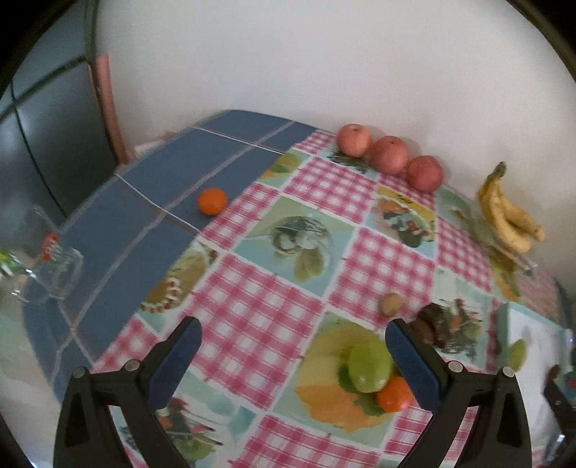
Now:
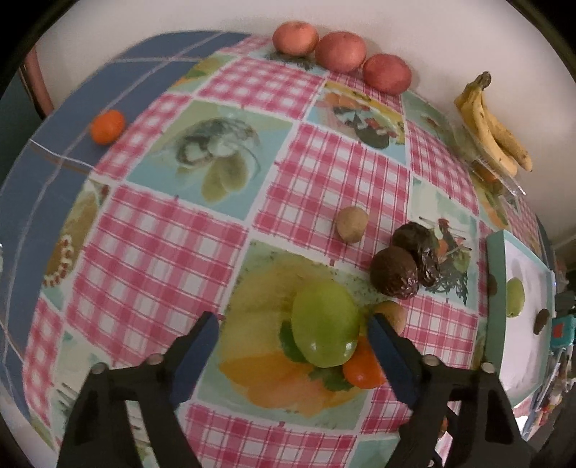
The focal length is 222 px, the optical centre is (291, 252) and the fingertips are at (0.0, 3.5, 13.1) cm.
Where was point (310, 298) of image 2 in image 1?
[362, 347]
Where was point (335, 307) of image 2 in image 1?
[377, 354]
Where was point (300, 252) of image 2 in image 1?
[356, 321]
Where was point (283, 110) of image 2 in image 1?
[348, 215]
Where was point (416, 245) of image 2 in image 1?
[432, 318]
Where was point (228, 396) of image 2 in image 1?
[296, 411]
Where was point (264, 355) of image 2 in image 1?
[326, 385]
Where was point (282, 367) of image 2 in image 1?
[337, 394]
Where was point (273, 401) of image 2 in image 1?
[326, 418]
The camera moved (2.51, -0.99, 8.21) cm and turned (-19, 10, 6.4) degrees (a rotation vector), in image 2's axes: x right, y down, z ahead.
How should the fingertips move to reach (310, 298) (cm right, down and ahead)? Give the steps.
Same point in image 1: (362, 347)
Lens distortion: too large to triangulate
Estimated depth: about 11.5 cm
Right of the camera = (x - centre x) * depth / focal length = (310 - 291) * 11.5 / 222 = 1.0 cm
Down from the camera = (y - centre y) * depth / focal length = (298 - 252) * 11.5 / 222 = 2.4 cm
Offset = (right, down, depth) - fingertips = (1.0, 2.4, 11.5) - (0.0, 3.5, 13.1) = (1.0, -1.1, -1.6) cm
Is that point where the fingertips would close? maybe
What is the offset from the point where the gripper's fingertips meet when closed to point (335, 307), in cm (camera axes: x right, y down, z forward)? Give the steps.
Same point in image 1: (377, 354)
Lens distortion: too large to triangulate
Estimated depth: about 11.1 cm
Right of the camera: about 2.3 cm
Down from the camera: about 2.9 cm
Offset = (right, down, depth) - fingertips = (2.3, 2.9, 11.1) - (0.0, 3.5, 13.1) = (2.3, -0.6, -2.0) cm
Is that point where the fingertips would close? maybe
